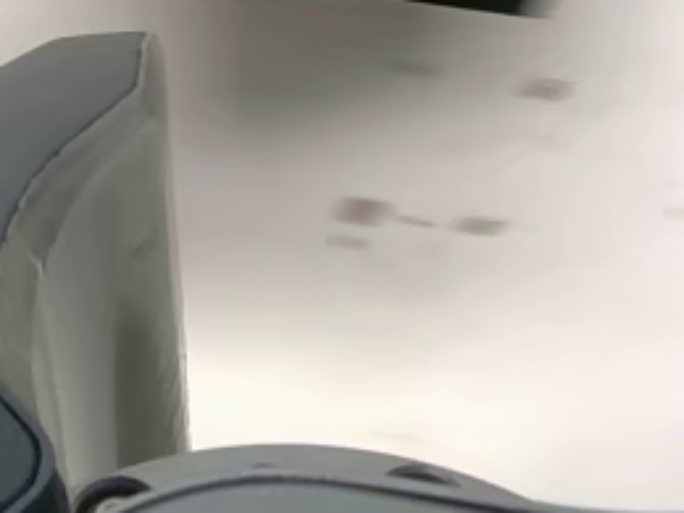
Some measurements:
Depth estimate for the surface at [569, 177], please. In meters, please. Digits only.
0.328
Depth estimate for the surface at [524, 461], please. In meters, please. Digits only.
0.454
Depth estimate for the surface at [248, 230], please. In meters, please. Digits only.
0.322
Depth estimate for the surface at [495, 3], please. In meters, please. Digits only.
0.274
Depth estimate for the surface at [653, 348], please. In meters, please. Digits only.
0.405
Depth estimate for the surface at [388, 217], please. In meters, please. Digits only.
0.328
